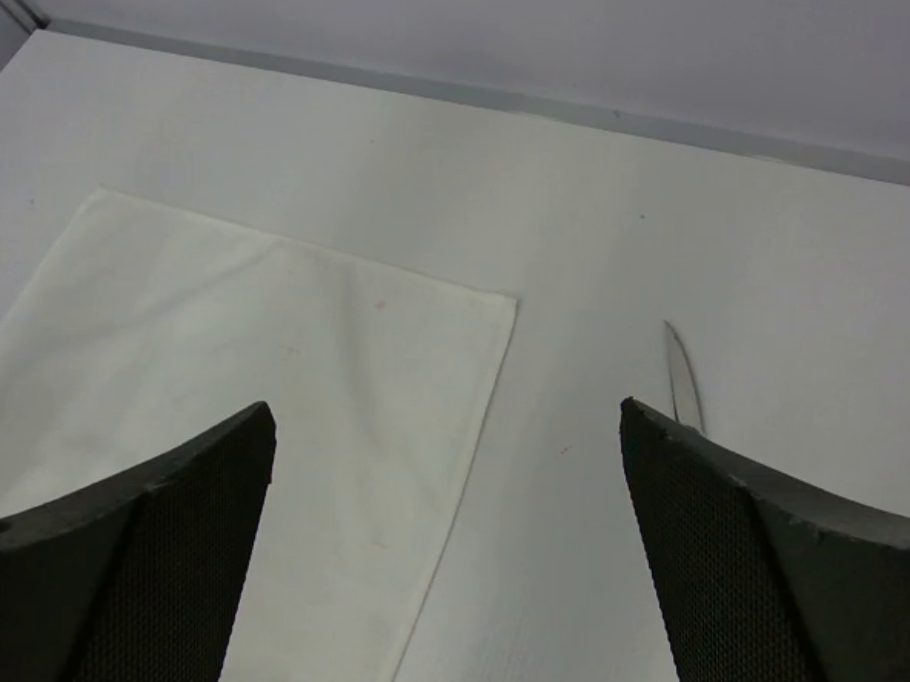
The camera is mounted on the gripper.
If I wanted my jaws lined up with the knife, how far would I slide sideways (mm)? Roughly is fine.
166 to the right
What's the forward offset of the knife from the fingertips along the tool axis (mm)? Roughly is fine. Just the number.
157
